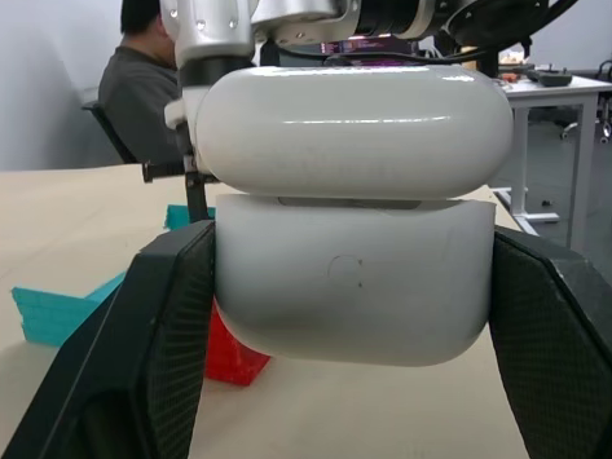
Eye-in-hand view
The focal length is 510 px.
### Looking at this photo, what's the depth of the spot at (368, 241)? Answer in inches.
3.4 in.

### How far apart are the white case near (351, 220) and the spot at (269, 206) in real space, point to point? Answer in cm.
1.5 cm.

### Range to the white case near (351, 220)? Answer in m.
0.087 m.

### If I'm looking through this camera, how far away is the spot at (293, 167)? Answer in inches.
3.4 in.

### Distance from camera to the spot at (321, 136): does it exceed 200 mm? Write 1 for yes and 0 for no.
0

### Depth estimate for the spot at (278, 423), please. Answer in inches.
9.5 in.

